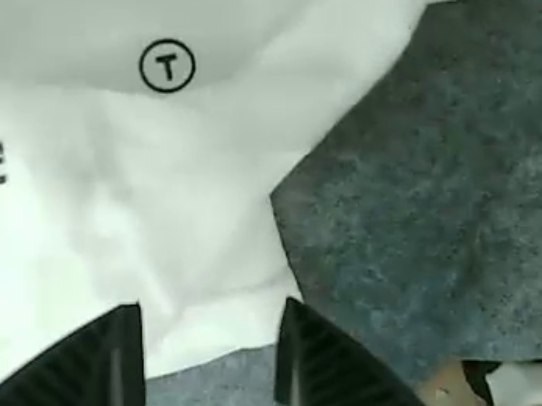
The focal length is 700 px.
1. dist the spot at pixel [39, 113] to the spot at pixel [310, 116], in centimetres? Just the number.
6.3
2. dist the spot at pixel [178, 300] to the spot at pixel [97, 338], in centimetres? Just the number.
6.7
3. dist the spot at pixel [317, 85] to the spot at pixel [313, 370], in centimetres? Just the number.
7.5
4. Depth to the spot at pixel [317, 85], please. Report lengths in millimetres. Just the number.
165
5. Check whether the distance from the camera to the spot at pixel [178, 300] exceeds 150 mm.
Yes
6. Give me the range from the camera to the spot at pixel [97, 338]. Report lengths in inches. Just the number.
4.6
